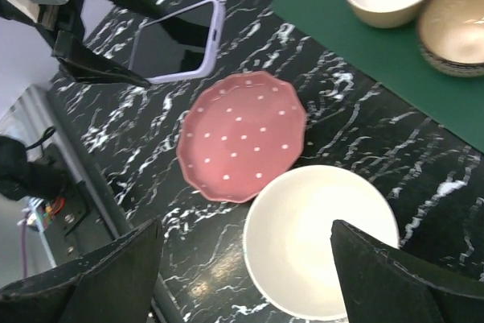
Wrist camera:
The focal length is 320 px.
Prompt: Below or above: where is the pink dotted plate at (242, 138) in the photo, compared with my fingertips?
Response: Above.

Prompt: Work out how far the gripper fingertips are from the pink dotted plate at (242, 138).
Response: 31.7cm.

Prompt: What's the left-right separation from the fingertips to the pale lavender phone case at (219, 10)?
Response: 2.7cm left.

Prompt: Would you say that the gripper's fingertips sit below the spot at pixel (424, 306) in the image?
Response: No.

